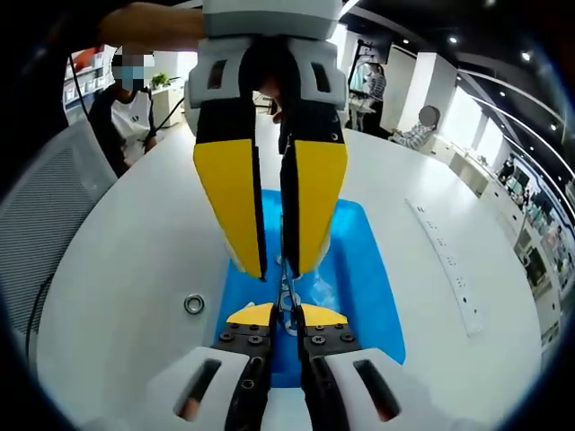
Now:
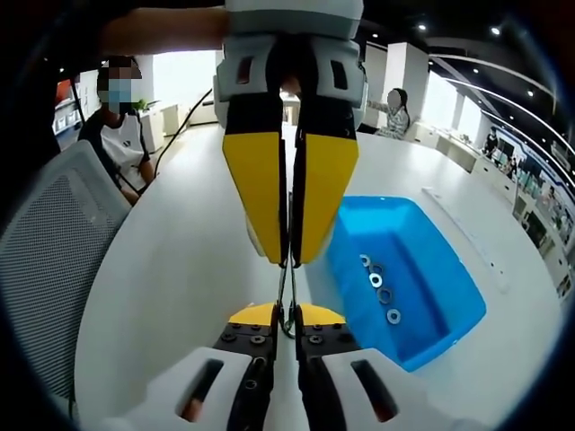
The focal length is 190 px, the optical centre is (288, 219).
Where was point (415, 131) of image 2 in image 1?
[433, 144]
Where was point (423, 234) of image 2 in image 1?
[365, 250]
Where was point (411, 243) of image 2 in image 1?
[353, 257]
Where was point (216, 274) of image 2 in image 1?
[155, 246]
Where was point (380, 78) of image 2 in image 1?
[405, 85]
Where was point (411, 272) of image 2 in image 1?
[341, 289]
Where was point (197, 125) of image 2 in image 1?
hidden
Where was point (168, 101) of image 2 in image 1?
hidden
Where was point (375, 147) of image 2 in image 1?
[371, 150]
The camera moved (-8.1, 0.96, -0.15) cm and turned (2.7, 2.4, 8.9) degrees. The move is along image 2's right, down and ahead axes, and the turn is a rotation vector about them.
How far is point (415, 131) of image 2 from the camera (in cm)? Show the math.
Match in image 1: (433, 144)
Lens distortion: too large to triangulate
Depth by eye ~ 267.5 cm
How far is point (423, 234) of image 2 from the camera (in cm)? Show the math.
Match in image 1: (365, 250)
Lens distortion: too large to triangulate
Depth by eye ~ 17.6 cm
